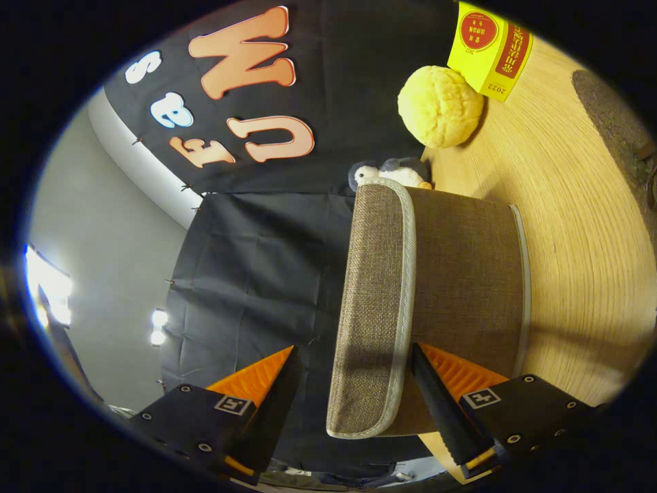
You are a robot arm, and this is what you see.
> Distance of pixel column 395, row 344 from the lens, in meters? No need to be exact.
Around 0.11 m.
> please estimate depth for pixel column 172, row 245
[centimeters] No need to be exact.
Maybe 191 cm.
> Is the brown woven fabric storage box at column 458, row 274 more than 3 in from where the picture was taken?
yes
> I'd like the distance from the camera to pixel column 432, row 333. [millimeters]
I'd say 137 mm.
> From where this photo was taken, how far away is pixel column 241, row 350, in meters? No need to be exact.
Around 0.89 m.
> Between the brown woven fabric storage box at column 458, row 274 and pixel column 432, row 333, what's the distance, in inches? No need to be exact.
2 in or so.
